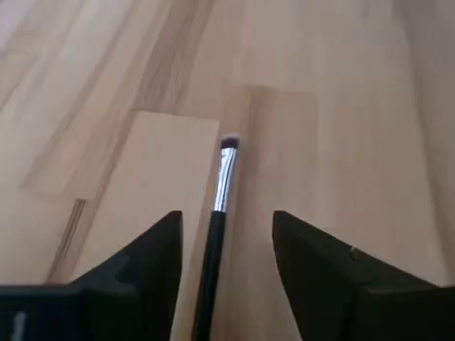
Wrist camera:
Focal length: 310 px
Query: How far forward along the gripper's pointing direction does the brush at (218,205) sit relative to the gripper's fingertips, in mm? No need to be exact. Tell me briefly.
Result: Looks like 19 millimetres.
Query: Relative to my fingertips, how far to the side is the brush at (218,205), in mm? No need to be exact. Tell me briefly.
Result: 3 millimetres left to line up with the brush at (218,205).
